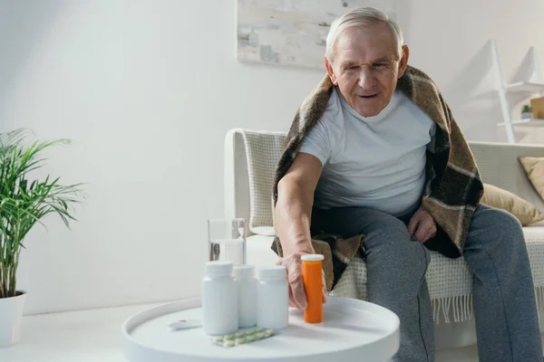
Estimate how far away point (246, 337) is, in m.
0.678
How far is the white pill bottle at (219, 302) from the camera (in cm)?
72.0
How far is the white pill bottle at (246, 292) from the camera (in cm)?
76.0
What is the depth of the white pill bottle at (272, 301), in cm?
73.3
